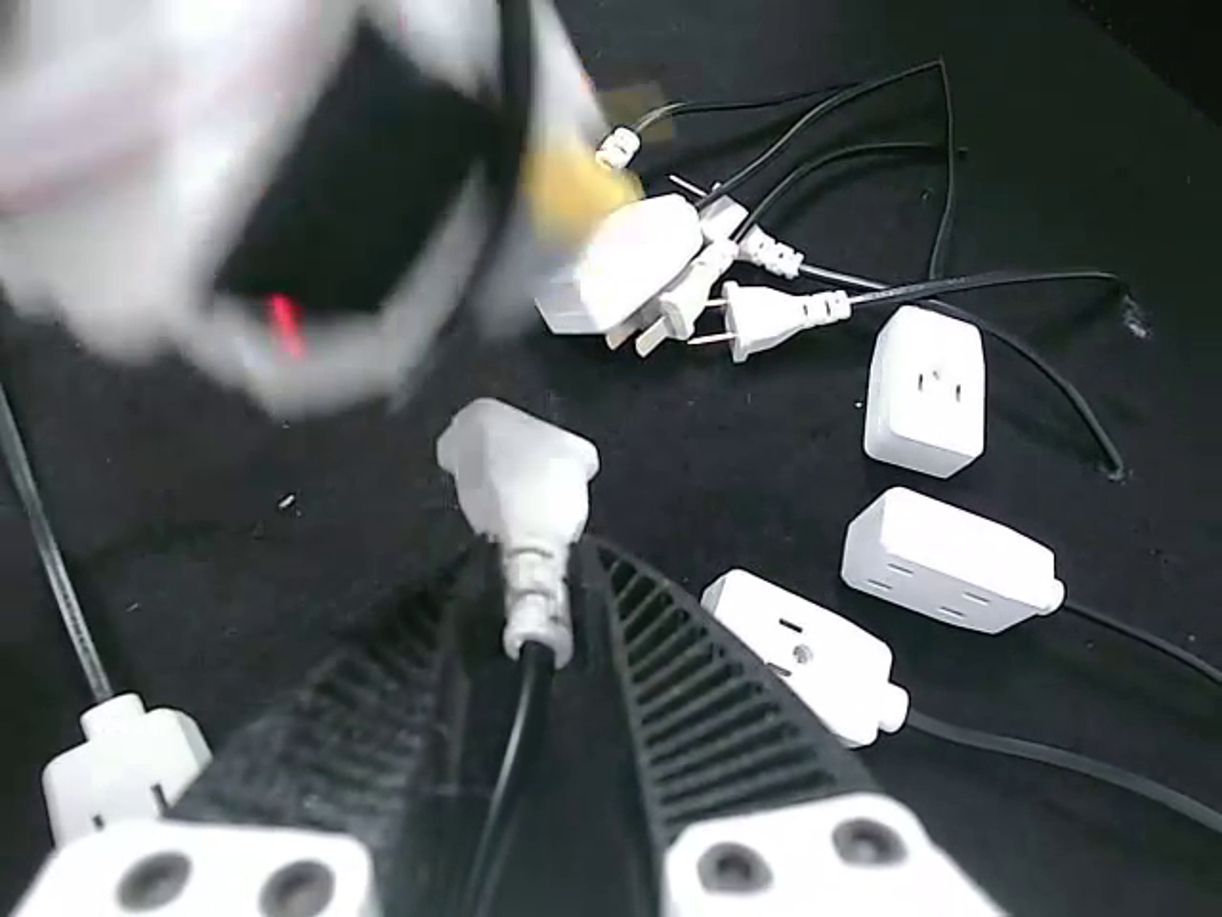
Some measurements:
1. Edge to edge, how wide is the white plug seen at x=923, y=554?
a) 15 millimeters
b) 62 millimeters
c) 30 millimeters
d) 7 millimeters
c
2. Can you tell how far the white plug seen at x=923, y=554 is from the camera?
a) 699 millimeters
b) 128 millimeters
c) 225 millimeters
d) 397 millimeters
c
